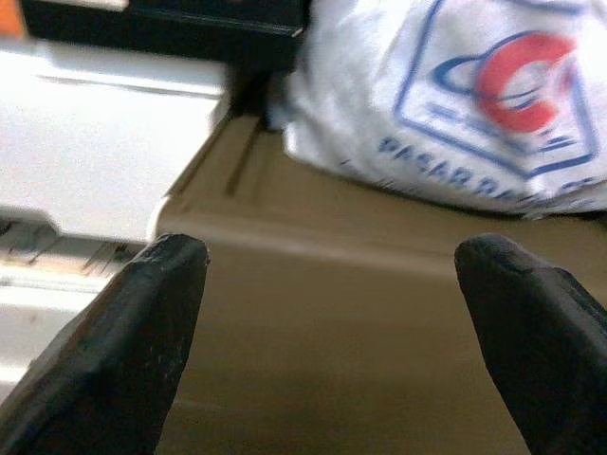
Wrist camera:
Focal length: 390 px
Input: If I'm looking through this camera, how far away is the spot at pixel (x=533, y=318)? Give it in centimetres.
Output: About 6.9 cm.
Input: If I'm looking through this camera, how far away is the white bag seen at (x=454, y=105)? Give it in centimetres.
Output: About 25.5 cm.
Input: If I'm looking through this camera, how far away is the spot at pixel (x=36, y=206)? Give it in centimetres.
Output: About 36.1 cm.
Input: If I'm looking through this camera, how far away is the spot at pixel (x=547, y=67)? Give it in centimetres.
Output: About 24.0 cm.
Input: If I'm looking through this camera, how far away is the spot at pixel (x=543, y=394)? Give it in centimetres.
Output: About 6.9 cm.
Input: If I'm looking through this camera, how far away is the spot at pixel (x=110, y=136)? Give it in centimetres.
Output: About 31.3 cm.
